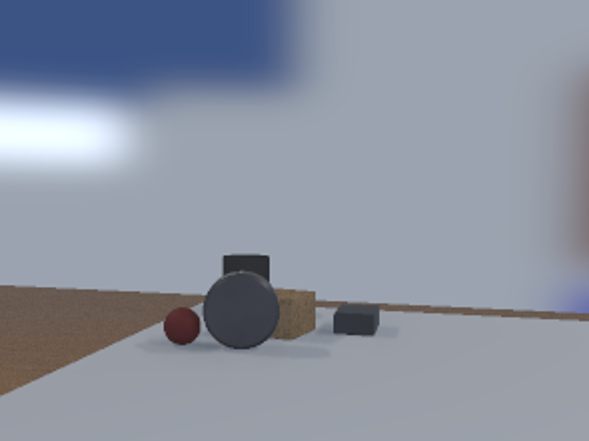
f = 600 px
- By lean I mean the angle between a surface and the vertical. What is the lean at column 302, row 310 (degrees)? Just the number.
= 0
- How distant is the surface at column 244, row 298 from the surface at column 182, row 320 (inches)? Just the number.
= 3
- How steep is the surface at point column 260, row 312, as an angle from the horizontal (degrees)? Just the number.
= 90
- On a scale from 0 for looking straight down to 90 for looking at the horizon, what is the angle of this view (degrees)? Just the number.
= 88
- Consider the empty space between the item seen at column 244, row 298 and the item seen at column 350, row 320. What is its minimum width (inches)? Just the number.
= 4
